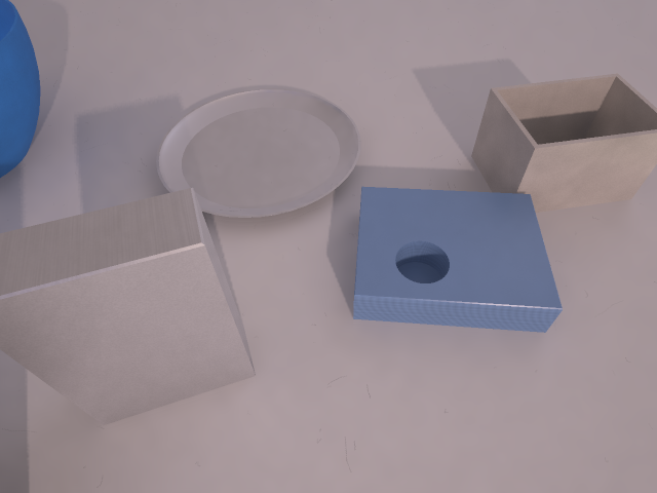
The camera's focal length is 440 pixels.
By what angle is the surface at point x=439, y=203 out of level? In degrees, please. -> 0
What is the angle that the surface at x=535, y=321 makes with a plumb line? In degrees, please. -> 0
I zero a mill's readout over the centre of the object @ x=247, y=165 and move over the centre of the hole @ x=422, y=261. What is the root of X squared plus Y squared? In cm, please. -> 16.2
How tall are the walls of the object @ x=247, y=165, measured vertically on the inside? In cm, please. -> 0.8
